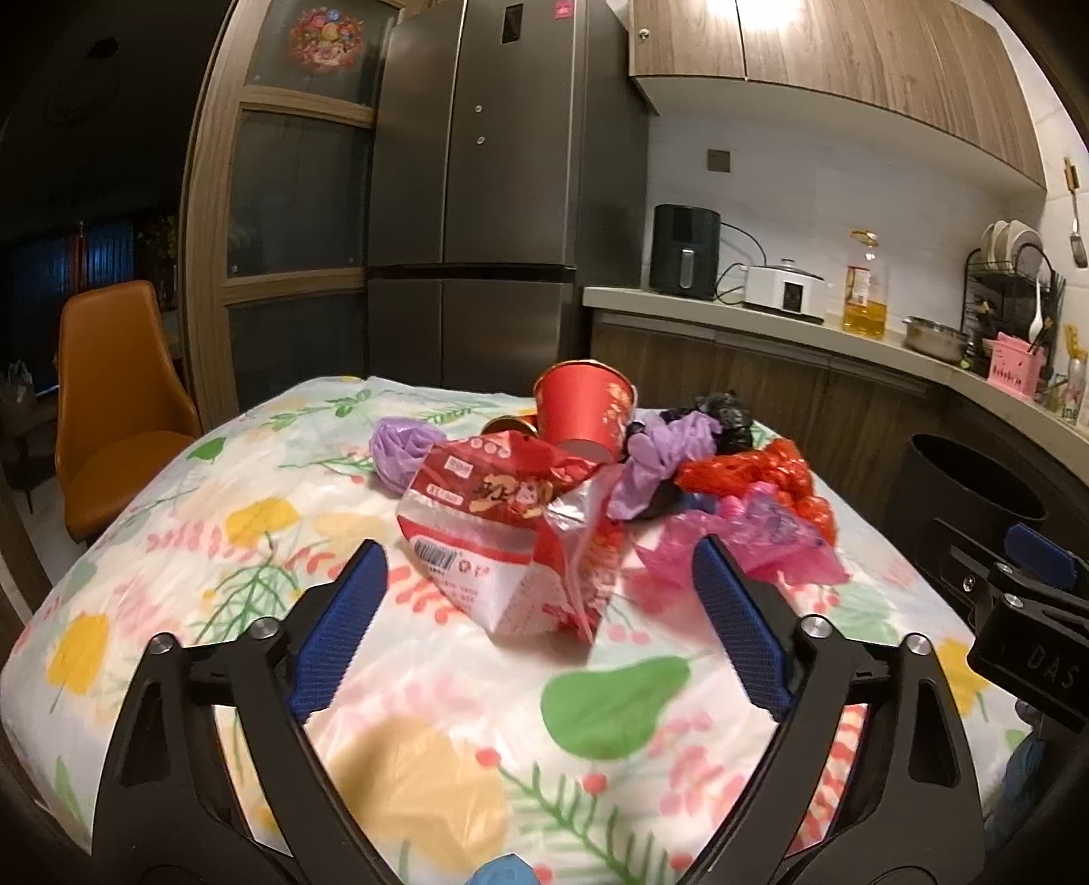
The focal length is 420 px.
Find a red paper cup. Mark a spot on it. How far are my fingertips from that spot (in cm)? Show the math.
Where the fingertips would meet: at (539, 542), depth ≈ 13.1 cm
Red paper cup: at (586, 409), depth ≈ 28.8 cm
Ahead = object depth - fingertip depth = 28.8 - 13.1 = 15.7 cm
Right of the fingertips ≈ 3.3 cm
Down from the fingertips ≈ -5.2 cm
Straight-line distance = sqrt(ahead^2 + right^2 + down^2) = sqrt(15.7^2 + 3.3^2 + (-5.2)^2) = 16.9 cm
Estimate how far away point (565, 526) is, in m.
0.172
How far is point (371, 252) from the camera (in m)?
1.151
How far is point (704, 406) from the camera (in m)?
0.384
